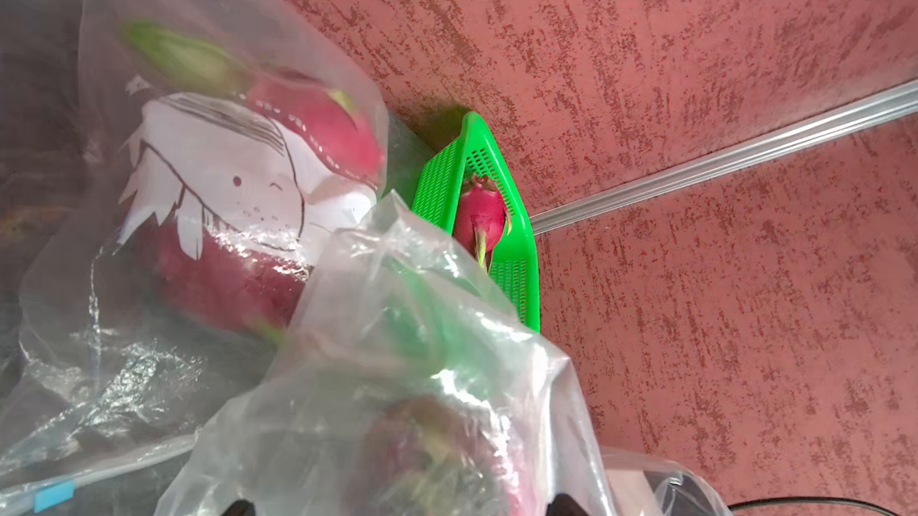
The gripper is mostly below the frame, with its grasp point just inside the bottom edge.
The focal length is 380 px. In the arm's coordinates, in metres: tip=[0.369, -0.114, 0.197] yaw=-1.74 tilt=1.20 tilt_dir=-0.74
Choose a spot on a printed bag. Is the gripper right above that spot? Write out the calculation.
Printed bag: at (226, 197)
Spot straight below the gripper: (101, 501)
Gap right in the image ≈ -0.015 m (measured in the arm's xy plane; from this camera angle, the point appears right of the landing spot)
Gap up in the image ≈ 0.125 m
Image right, in the arm's axes = (cos(yaw), sin(yaw)) = (cos(-1.74), sin(-1.74)) = (-0.168, -0.986)
Image up, in the arm's axes = (-sin(yaw), cos(yaw)) = (0.986, -0.168)
Move = gap right · image right + gap up · image up = -0.015 · (-0.168, -0.986) + 0.125 · (0.986, -0.168) = (0.126, -0.006) m
New position = tip + move = (0.369, -0.114) + (0.126, -0.006) = (0.495, -0.120) m
Length of the move = √(0.126² + (-0.006)²) = 0.126 m
Lined up (within 0.02 m)? 0.126 ≥ 0.02, so no
